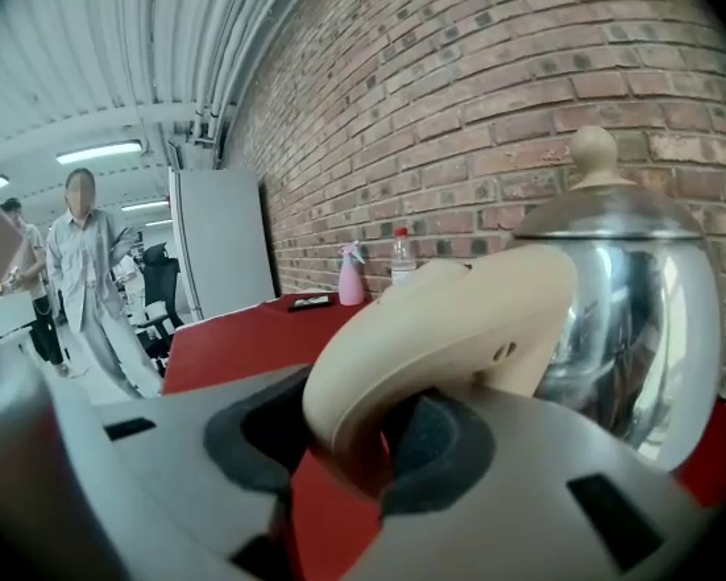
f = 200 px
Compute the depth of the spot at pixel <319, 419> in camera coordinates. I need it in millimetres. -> about 74 mm
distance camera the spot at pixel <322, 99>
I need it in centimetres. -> about 56 cm
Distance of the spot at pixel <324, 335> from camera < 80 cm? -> yes
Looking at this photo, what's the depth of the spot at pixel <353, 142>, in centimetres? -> about 53 cm
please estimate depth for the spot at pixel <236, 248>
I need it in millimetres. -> about 1047 mm
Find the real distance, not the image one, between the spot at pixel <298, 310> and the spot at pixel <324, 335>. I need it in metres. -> about 0.21 m
